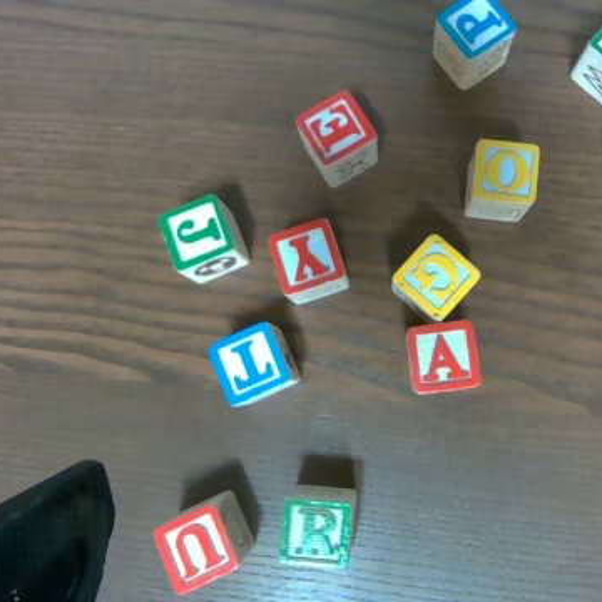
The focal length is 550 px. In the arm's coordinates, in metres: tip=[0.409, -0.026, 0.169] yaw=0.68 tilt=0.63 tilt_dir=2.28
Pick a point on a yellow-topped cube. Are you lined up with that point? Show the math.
Yellow-topped cube: at (437, 276)
Going straight down, the gripper lands at: (372, 433)
Error right in the image: about 0.029 m
Error up in the image: about 0.071 m
Image right, in the arm's axes = (cos(yaw), sin(yaw)) = (cos(0.68), sin(0.68)) = (0.778, 0.629)
Image up, in the arm's axes = (-sin(yaw), cos(yaw)) = (-0.629, 0.778)
Move = error right * image right + error up * image up = 0.029 * (0.778, 0.629) + 0.071 * (-0.629, 0.778) = (-0.022, 0.073) m
Target = tip + move = (0.409, -0.026) + (-0.022, 0.073) = (0.387, 0.047) m
Length of the move = sqrt((-0.022)^2 + 0.073^2) = 0.076 m
Lined up (within 0.02 m)? 0.076 >= 0.02, so no
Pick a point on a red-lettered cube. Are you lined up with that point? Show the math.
Red-lettered cube: at (306, 258)
Going straight down, the gripper lands at: (372, 433)
Error right in the image: about -0.031 m
Error up in the image: about 0.080 m
Image right, in the arm's axes = (cos(yaw), sin(yaw)) = (cos(0.68), sin(0.68)) = (0.778, 0.629)
Image up, in the arm's axes = (-sin(yaw), cos(yaw)) = (-0.629, 0.778)
Move = error right * image right + error up * image up = -0.031 * (0.778, 0.629) + 0.080 * (-0.629, 0.778) = (-0.074, 0.043) m
Target = tip + move = (0.409, -0.026) + (-0.074, 0.043) = (0.335, 0.017) m
Length of the move = sqrt((-0.074)^2 + 0.043^2) = 0.086 m
Lined up (within 0.02 m)? 0.086 >= 0.02, so no
